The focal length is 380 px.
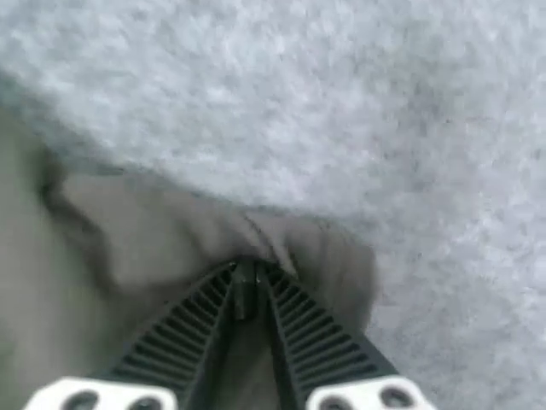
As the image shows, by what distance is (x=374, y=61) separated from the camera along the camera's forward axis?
13.3cm

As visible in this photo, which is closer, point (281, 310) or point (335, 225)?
point (281, 310)

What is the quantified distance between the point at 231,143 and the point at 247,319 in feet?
0.181

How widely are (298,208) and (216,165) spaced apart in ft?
0.098

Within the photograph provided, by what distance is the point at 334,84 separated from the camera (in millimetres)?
129

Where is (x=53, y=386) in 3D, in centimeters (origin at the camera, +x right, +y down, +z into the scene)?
(-4.2, 3.3, 7.1)

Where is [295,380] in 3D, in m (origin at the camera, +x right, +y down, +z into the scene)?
(0.003, 0.037, 0.082)

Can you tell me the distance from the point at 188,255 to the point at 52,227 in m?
0.037

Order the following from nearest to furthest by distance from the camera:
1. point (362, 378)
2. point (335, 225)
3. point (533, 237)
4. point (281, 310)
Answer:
point (362, 378) → point (281, 310) → point (335, 225) → point (533, 237)

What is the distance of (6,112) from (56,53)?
0.022 m

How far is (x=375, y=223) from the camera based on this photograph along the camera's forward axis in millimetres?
133

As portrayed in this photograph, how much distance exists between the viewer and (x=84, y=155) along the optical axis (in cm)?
11.2

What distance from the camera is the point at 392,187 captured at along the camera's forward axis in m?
0.135

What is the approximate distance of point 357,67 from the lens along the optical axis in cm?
13.1

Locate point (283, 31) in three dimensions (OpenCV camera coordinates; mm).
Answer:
(1, -57, 125)

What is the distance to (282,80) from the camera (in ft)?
0.411

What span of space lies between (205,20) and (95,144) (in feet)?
0.166

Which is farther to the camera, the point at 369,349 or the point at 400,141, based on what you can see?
the point at 400,141

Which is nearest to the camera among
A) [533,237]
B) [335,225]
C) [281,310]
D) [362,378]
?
[362,378]

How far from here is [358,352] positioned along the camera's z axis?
3.45 inches

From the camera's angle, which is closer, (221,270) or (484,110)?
(221,270)

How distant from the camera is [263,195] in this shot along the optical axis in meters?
0.124
